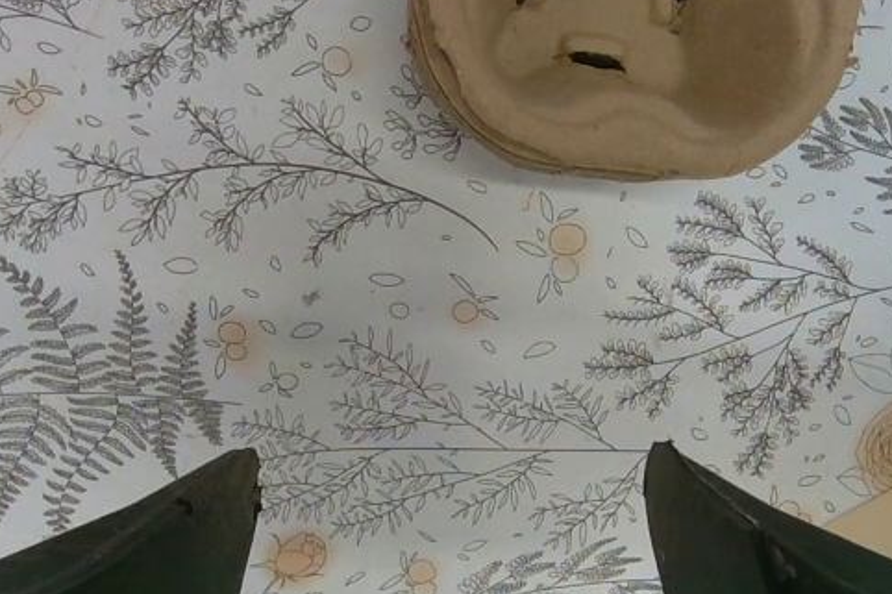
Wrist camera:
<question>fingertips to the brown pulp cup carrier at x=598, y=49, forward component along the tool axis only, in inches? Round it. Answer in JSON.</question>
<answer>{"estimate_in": 5}</answer>
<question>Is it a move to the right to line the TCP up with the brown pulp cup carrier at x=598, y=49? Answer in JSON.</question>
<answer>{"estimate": true}</answer>
